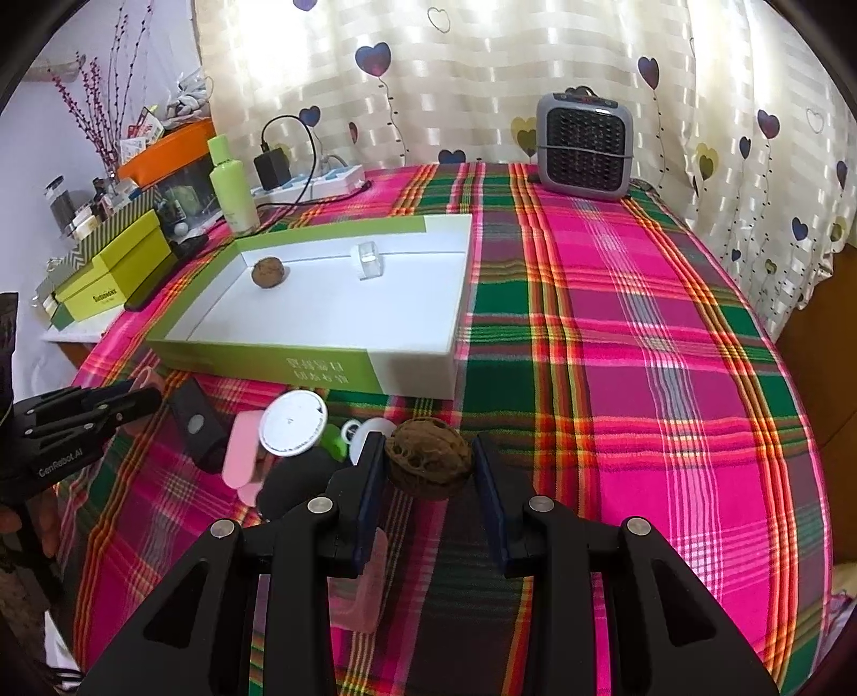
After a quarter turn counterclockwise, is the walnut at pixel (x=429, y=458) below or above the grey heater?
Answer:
below
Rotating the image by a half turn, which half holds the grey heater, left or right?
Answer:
left
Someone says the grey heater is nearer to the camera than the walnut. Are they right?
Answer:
no
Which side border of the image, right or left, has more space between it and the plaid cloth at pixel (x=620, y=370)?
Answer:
left
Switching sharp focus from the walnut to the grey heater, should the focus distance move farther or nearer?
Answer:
farther
